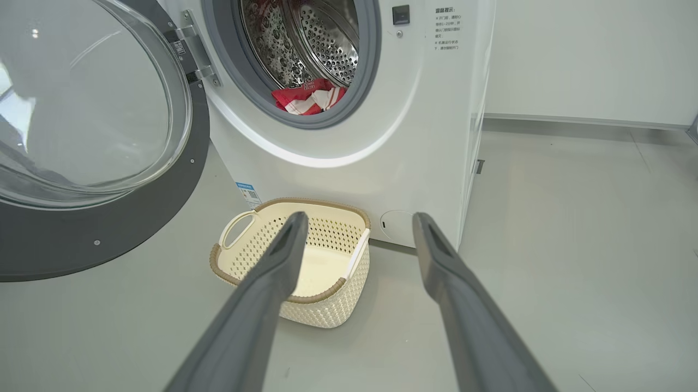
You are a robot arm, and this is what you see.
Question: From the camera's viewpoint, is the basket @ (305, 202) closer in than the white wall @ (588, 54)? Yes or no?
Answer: Yes.

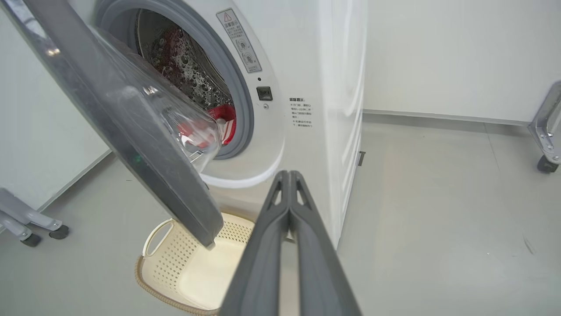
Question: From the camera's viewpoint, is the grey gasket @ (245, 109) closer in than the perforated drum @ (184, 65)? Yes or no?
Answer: Yes.

